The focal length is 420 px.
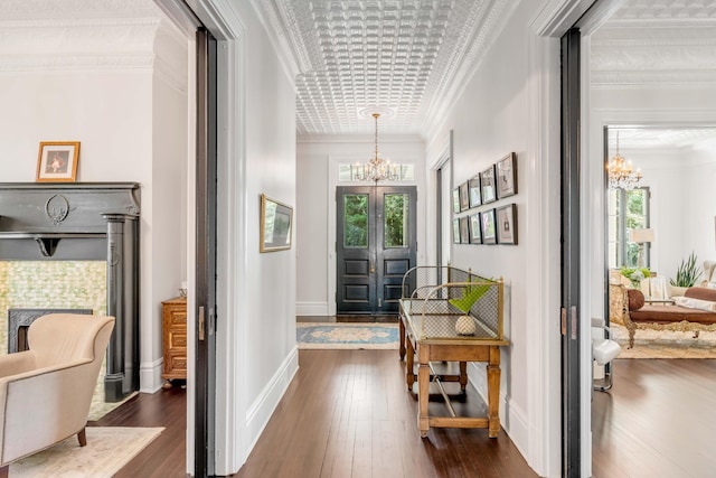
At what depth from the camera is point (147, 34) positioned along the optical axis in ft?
12.0

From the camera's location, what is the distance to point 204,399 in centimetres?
234

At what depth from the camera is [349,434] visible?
2.87 m

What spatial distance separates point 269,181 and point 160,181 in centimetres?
133

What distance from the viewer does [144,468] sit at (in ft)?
8.01

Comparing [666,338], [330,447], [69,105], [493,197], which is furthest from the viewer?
[666,338]

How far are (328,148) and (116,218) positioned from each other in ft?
14.3

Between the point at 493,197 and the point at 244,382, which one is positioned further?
the point at 493,197

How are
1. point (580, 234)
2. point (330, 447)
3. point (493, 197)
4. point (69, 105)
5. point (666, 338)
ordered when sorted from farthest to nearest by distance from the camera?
point (666, 338) > point (69, 105) > point (493, 197) > point (330, 447) > point (580, 234)

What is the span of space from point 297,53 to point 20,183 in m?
2.67

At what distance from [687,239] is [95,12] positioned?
33.0 feet

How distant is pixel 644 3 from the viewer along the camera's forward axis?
3092mm

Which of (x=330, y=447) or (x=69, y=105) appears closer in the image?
(x=330, y=447)

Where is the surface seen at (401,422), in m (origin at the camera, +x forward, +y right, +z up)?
(3.05, 0.31, -1.33)

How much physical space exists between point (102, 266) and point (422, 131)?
494cm

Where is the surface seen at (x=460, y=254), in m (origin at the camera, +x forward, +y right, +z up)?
(4.55, 1.10, -0.17)

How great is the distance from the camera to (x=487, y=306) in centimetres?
325

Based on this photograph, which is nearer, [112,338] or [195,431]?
[195,431]

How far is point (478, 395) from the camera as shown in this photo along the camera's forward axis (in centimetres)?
357

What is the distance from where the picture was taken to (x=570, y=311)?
2.27 metres

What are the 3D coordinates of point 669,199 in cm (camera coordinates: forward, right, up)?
(842, 621, 78)

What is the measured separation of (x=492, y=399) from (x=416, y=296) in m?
2.90

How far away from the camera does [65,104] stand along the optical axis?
3.80 m
